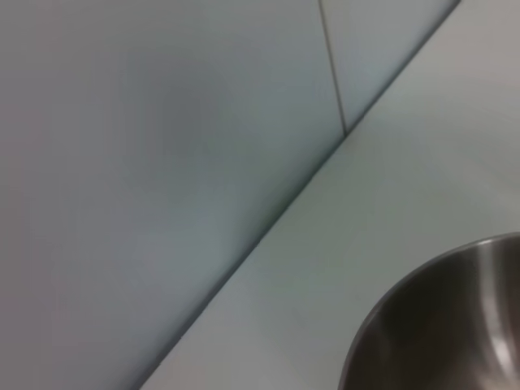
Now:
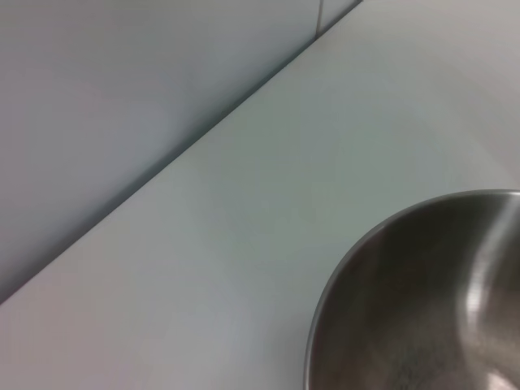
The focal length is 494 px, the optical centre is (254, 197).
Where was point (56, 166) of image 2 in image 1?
[154, 301]
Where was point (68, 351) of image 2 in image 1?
out of view
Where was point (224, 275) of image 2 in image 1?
[305, 374]
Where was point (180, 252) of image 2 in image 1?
[265, 359]
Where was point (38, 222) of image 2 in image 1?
[147, 351]
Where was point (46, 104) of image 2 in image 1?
[139, 253]
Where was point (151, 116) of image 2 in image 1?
[224, 247]
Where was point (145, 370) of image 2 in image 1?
out of view
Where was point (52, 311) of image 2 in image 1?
out of view
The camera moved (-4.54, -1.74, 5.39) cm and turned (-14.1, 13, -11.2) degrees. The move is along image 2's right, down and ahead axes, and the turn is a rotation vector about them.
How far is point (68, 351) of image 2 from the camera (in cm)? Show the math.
Match in image 1: out of view, so can't triangulate
Depth ≈ 30.6 cm
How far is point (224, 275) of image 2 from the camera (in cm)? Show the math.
Match in image 1: (305, 374)
Lens distortion: small
With the camera's turn undone = (305, 374) rotated by (14.1, -13, 11.2) degrees = (171, 242)
Disparity in x = 171 - 224 = -53 px
Pixels from centre = 171 - 254 = -83 px
Depth = (focal length × move right - pixels from centre × move ahead) / disparity = (494 × (-4.54) - (-83) × 5.39) / (-53) = (-2242.76 - (-447.37)) / (-53) = -1795.39 / (-53) = 33.9 cm
